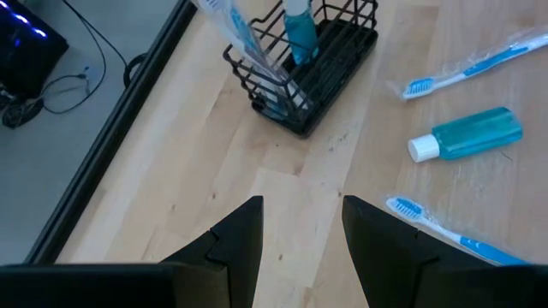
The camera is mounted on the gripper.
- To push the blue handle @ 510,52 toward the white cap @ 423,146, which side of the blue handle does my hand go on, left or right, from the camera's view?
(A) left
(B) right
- (B) right
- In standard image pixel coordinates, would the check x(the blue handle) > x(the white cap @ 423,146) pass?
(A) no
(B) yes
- (B) yes
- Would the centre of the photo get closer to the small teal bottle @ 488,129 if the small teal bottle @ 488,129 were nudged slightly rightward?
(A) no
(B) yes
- (A) no
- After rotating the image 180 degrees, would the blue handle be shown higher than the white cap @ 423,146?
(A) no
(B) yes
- (A) no
